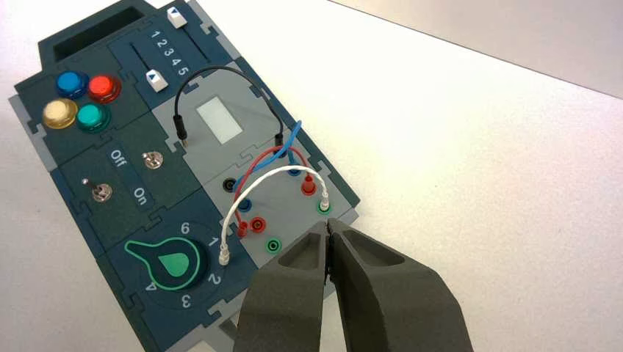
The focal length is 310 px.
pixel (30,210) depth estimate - 288 millimetres
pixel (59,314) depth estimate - 262 millimetres
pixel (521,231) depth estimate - 284 millimetres
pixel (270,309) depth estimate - 70 millimetres
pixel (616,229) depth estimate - 285 millimetres
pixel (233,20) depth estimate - 352 millimetres
